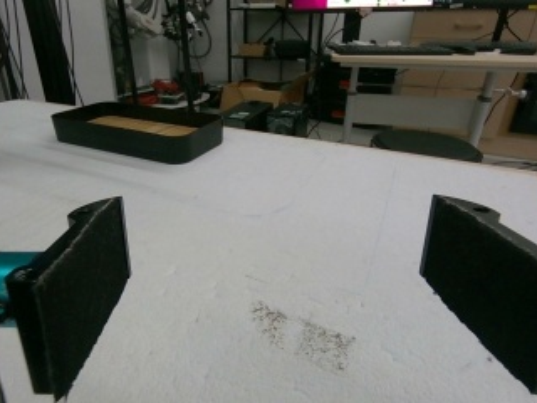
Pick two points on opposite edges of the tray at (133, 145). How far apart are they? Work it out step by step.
True span ≈ 19.9 cm
Edge pixels: (53, 122), (220, 141)
Apparent span = sqrt((220 - 53)^2 + (141 - 122)^2) = 168 px
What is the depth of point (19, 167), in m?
0.369
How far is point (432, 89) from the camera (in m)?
2.253
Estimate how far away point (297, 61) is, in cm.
292.8
